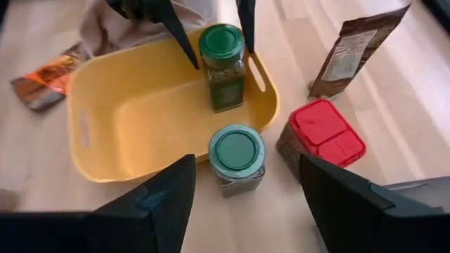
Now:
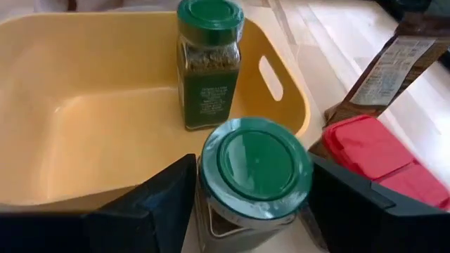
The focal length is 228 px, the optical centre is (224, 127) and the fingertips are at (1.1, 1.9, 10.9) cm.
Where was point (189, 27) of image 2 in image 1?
[208, 58]
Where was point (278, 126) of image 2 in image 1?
[248, 129]
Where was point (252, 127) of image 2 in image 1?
[234, 130]
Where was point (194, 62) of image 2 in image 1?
[214, 76]
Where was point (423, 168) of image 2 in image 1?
[352, 132]
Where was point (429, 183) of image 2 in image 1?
[351, 142]
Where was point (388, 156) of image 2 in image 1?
[329, 128]
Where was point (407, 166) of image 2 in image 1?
[340, 133]
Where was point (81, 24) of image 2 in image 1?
[124, 58]
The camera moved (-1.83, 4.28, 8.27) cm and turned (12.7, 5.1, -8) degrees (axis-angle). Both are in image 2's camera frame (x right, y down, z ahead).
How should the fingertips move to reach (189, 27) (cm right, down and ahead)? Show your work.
In image 1: (208, 58)
Lens distortion: small
Corrected for the turn = (208, 58) rotated by (-12.7, -5.1, 8) degrees = (195, 107)
Parallax in y = 107 - 27 = 80 px
Pixels from centre = 107 - 127 = -20 px
Depth = (focal length * move down - pixels from centre * move ahead) / parallax = (228 * 4.28 - (-20) * 8.27) / 80 = (975.84 - (-165.4)) / 80 = 1141.24 / 80 = 14.3 cm
Right of the camera = (x - centre x) * depth / focal length = (189 - 224) * 14.3 / 228 = -2.2 cm
Down from the camera = (y - centre y) * depth / focal length = (27 - 127) * 14.3 / 228 = -6.3 cm
Offset = (right, down, depth) - fingertips = (-2.2, -6.3, 14.3) - (1.1, 1.9, 10.9) = (-3.3, -8.2, 3.4) cm
Between the fingers? no
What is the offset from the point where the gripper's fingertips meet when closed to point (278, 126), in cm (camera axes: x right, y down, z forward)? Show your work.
In image 1: (248, 129)
Lens distortion: small
Corrected for the turn = (248, 129) rotated by (-12.7, -5.1, 8) degrees = (224, 182)
Parallax in y = 182 - 126 = 56 px
Pixels from centre = 182 - 127 = 55 px
Depth = (focal length * move down - pixels from centre * move ahead) / parallax = (228 * 4.28 - 55 * 8.27) / 56 = (975.84 - 454.85) / 56 = 520.99 / 56 = 9.3 cm
Right of the camera = (x - centre x) * depth / focal length = (278 - 224) * 9.3 / 228 = 2.2 cm
Down from the camera = (y - centre y) * depth / focal length = (126 - 127) * 9.3 / 228 = 0.0 cm
Offset = (right, down, depth) - fingertips = (2.2, 0.0, 9.3) - (1.1, 1.9, 10.9) = (1.1, -1.9, -1.6) cm
Between the fingers? no
